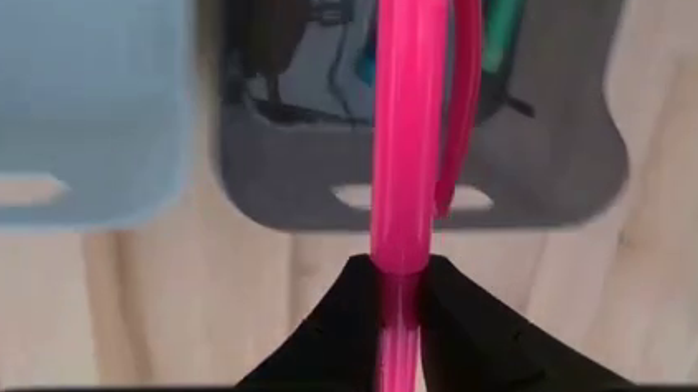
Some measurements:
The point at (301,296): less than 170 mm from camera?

No.

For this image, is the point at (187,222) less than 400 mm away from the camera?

Yes.

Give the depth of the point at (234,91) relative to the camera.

224 mm.

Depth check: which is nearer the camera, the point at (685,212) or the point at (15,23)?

The point at (15,23).

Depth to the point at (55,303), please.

247 mm.

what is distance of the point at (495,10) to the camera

224 mm.

